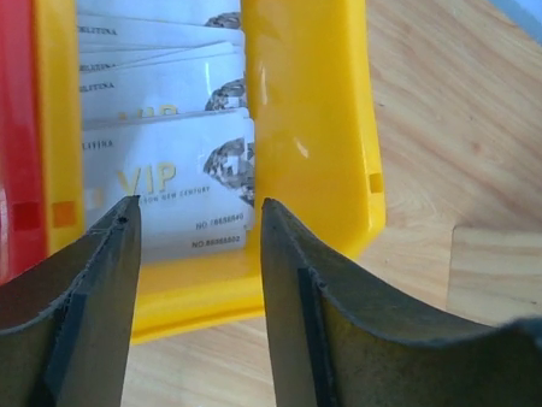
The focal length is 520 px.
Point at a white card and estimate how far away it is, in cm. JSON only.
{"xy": [189, 86], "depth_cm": 23.4}
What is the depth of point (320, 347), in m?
0.075
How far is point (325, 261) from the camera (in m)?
0.099
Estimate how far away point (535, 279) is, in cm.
27.1
